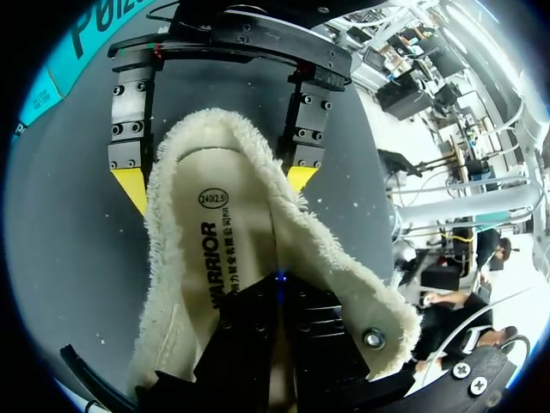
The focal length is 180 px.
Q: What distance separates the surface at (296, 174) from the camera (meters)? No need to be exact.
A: Maybe 0.11 meters.
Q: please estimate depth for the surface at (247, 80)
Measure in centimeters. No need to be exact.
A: Approximately 14 centimeters.
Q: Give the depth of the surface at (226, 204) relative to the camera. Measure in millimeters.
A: The depth is 100 millimeters.
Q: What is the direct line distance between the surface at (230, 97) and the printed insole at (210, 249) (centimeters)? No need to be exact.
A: Roughly 13 centimeters.
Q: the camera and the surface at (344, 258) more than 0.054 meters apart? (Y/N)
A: Y
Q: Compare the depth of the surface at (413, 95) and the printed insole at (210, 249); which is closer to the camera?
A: The nearer one is the printed insole at (210, 249).
